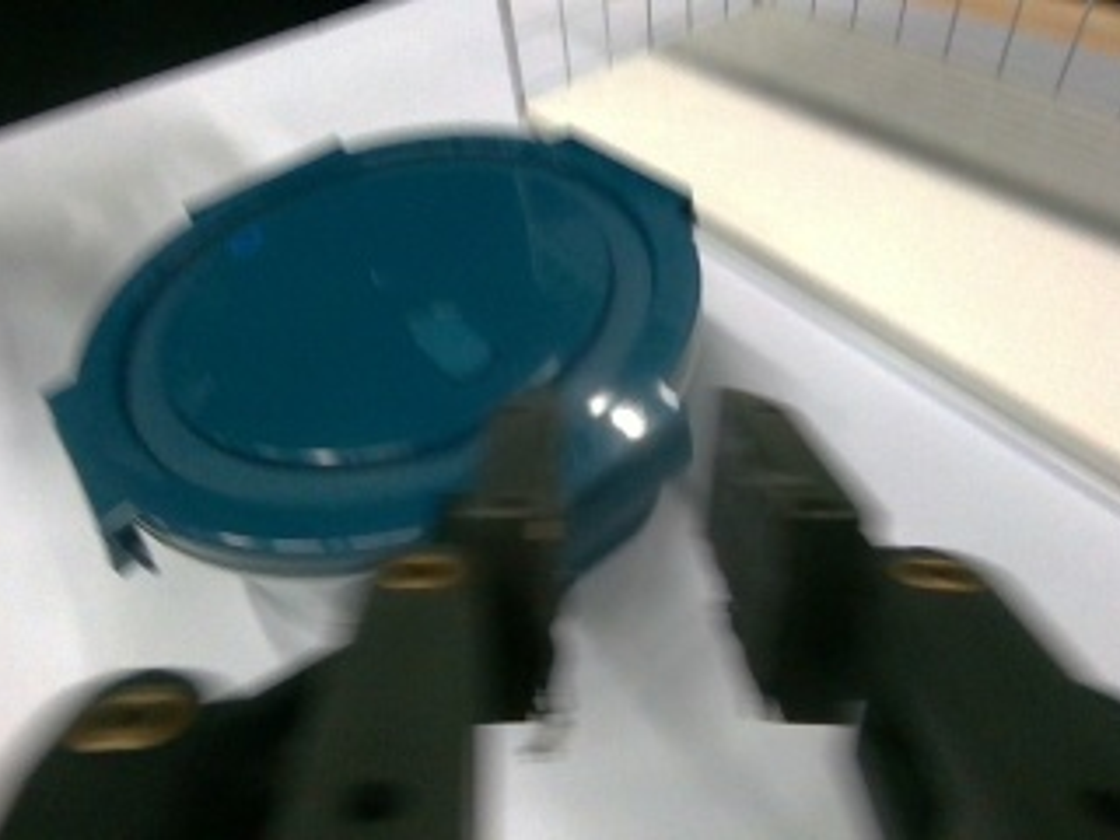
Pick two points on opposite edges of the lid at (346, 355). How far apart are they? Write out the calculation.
Actual size ~ 13.7 cm
Edge pixels: (81, 362), (682, 347)
Size in the image = sqrt((682 - 81)**2 + (362 - 347)**2) = 601 px
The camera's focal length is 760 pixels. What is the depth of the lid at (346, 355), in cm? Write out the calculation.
Depth = focal length * actual size / size in the image = 760 * 13.7 / 601 = 17.3 cm
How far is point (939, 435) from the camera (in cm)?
21.6
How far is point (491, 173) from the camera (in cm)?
20.8
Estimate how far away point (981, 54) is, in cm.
34.2
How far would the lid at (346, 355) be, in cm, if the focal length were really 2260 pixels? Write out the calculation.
Depth = focal length * actual size / size in the image = 2260 * 13.7 / 601 = 51.5 cm
